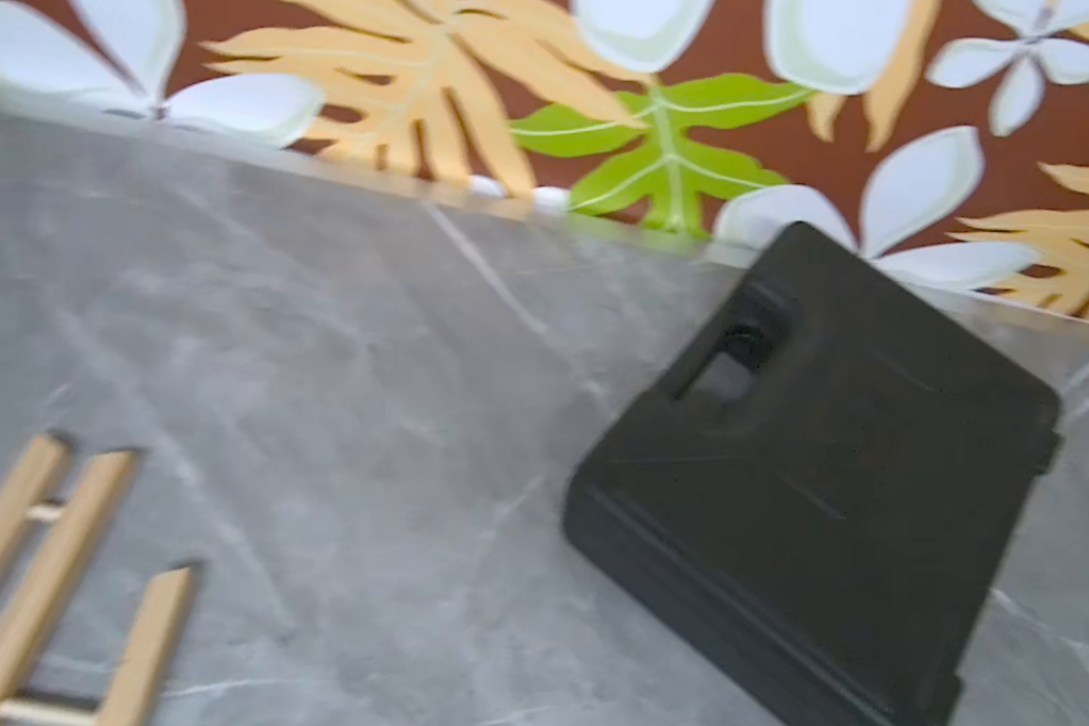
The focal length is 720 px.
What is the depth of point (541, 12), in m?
0.41
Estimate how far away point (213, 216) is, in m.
0.43
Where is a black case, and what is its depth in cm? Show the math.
Position in the image: (797, 497)
Opposite edges: (680, 357), (980, 607)
Apparent size = sqrt((980 - 680)^2 + (607 - 357)^2) = 391 px
Actual size ≈ 18.5 cm
Depth = focal length * actual size / apparent size = 720 * 18.5 / 391 = 34.1 cm
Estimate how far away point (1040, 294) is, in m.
0.55
